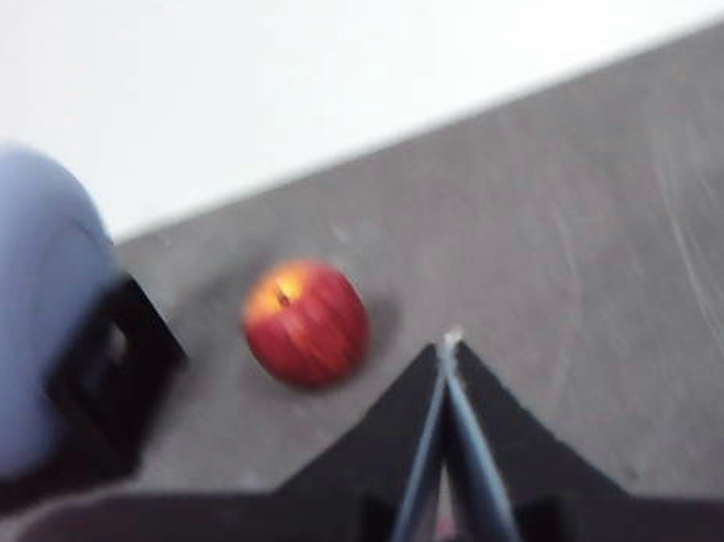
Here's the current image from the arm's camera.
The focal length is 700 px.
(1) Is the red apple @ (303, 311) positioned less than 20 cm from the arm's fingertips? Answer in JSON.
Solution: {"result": false}
